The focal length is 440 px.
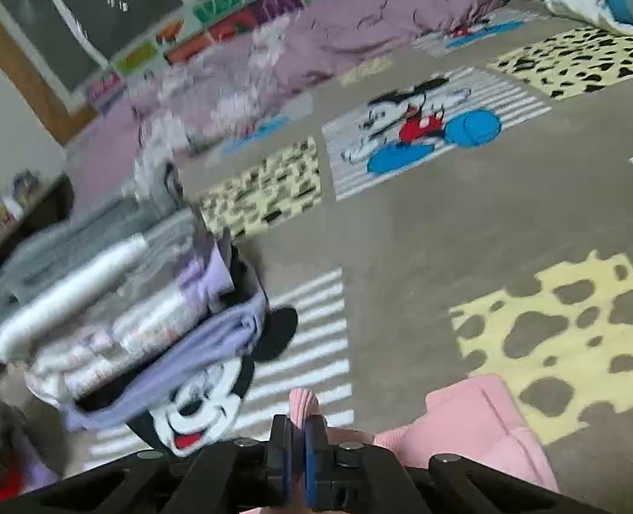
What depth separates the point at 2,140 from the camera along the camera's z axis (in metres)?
1.55

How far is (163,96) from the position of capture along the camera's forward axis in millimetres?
1328

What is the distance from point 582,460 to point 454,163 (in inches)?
14.16

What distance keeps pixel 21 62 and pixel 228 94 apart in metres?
1.03

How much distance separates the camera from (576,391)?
216mm

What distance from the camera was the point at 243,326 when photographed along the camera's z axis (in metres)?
0.40

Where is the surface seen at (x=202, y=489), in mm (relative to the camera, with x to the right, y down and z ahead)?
(-20, 41, 70)

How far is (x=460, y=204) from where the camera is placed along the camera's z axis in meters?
0.41

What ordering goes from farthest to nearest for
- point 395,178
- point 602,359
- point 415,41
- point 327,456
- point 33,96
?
point 33,96, point 415,41, point 395,178, point 602,359, point 327,456

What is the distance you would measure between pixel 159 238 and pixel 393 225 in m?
0.23

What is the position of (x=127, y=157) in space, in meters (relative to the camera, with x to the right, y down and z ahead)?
(-0.595, -0.334, 1.313)

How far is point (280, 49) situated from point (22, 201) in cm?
113.3

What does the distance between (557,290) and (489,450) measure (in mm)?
142

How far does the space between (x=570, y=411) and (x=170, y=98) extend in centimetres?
137.8

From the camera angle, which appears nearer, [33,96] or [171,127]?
[171,127]

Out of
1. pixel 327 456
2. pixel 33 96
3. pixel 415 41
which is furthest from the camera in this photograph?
pixel 33 96

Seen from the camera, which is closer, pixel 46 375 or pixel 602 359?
pixel 602 359

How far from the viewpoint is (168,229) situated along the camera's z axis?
387mm

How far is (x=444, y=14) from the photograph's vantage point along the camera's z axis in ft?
3.29

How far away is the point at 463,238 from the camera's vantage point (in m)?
0.37

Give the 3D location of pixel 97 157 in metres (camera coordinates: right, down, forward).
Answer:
(-0.772, -0.379, 1.432)

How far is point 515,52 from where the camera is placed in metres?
0.69
